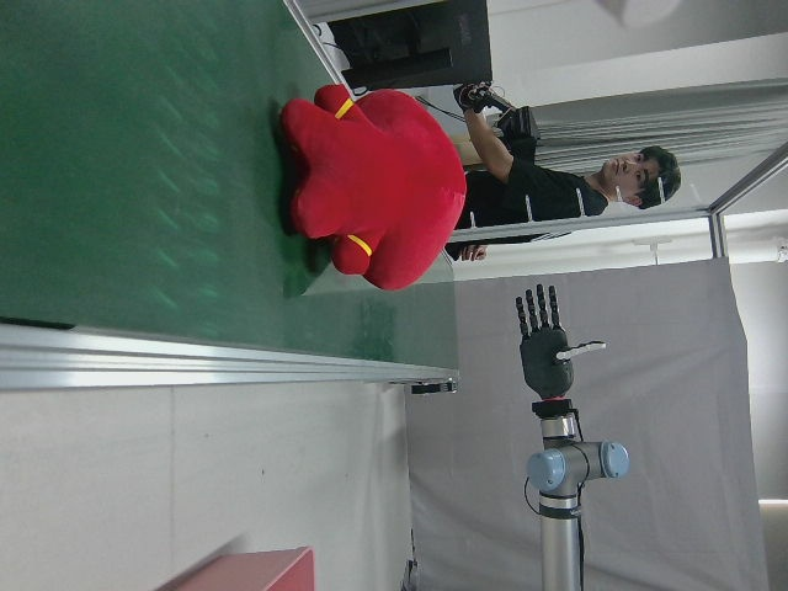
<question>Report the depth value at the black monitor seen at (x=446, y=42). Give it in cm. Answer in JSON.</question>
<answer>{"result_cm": 121.7}</answer>
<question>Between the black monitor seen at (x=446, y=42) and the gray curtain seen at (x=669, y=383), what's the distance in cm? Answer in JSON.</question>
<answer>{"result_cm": 106.7}</answer>
